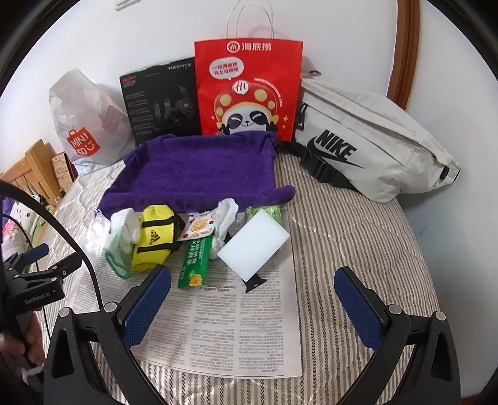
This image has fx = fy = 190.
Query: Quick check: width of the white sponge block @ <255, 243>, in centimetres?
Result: 5.1
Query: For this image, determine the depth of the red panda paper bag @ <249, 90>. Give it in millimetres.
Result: 361
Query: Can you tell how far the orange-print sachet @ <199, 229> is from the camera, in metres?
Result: 0.270
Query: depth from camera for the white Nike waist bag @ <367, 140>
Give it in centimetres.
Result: 29.6
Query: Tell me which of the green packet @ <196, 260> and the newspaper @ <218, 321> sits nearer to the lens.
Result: newspaper
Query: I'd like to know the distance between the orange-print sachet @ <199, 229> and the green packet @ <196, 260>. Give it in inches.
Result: 1.9
